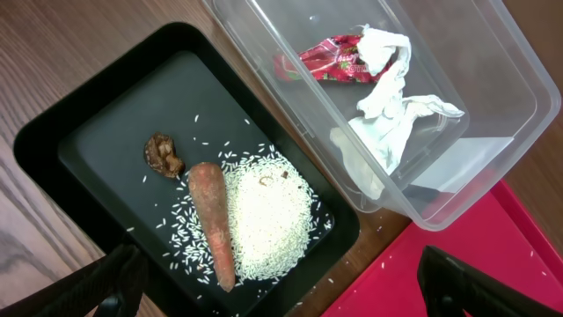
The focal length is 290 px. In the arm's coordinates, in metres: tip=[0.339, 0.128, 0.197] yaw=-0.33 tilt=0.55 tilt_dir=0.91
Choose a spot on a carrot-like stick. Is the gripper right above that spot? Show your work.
Carrot-like stick: at (214, 219)
Where the gripper would land: (241, 204)
Error right in the picture ≈ -0.027 m
Error up in the picture ≈ -0.011 m
Picture right, in the arm's axes = (cos(yaw), sin(yaw)) = (cos(-0.33), sin(-0.33)) = (0.946, -0.324)
Picture up, in the arm's axes = (-sin(yaw), cos(yaw)) = (0.324, 0.946)
Move = error right × picture right + error up × picture up = -0.027 × (0.946, -0.324) + (-0.011) × (0.324, 0.946) = (-0.029, -0.002) m
Goal = tip + move = (0.339, 0.128) + (-0.029, -0.002) = (0.310, 0.126) m
Length of the move = √((-0.029)² + (-0.002)²) = 0.029 m
Lined up (within 0.02 m)? 0.029 ≥ 0.02, so no
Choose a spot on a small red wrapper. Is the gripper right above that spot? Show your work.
Small red wrapper: at (321, 64)
Where the gripper would land: (241, 204)
Error right in the picture ≈ 0.081 m
Error up in the picture ≈ 0.148 m
Picture right, in the arm's axes = (cos(yaw), sin(yaw)) = (cos(-0.33), sin(-0.33)) = (0.946, -0.324)
Picture up, in the arm's axes = (-sin(yaw), cos(yaw)) = (0.324, 0.946)
Move = error right × picture right + error up × picture up = 0.081 × (0.946, -0.324) + 0.148 × (0.324, 0.946) = (0.125, 0.114) m
Goal = tip + move = (0.339, 0.128) + (0.125, 0.114) = (0.464, 0.242) m
Length of the move = √(0.125² + 0.114²) = 0.169 m
Lined up (within 0.02 m)? 0.169 ≥ 0.02, so no
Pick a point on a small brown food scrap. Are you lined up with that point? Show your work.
Small brown food scrap: at (163, 154)
Where the gripper would land: (241, 204)
Error right in the picture ≈ -0.074 m
Error up in the picture ≈ 0.047 m
Picture right, in the arm's axes = (cos(yaw), sin(yaw)) = (cos(-0.33), sin(-0.33)) = (0.946, -0.324)
Picture up, in the arm's axes = (-sin(yaw), cos(yaw)) = (0.324, 0.946)
Move = error right × picture right + error up × picture up = -0.074 × (0.946, -0.324) + 0.047 × (0.324, 0.946) = (-0.055, 0.068) m
Goal = tip + move = (0.339, 0.128) + (-0.055, 0.068) = (0.284, 0.196) m
Length of the move = √((-0.055)² + 0.068²) = 0.087 m
Lined up (within 0.02 m)? 0.087 ≥ 0.02, so no
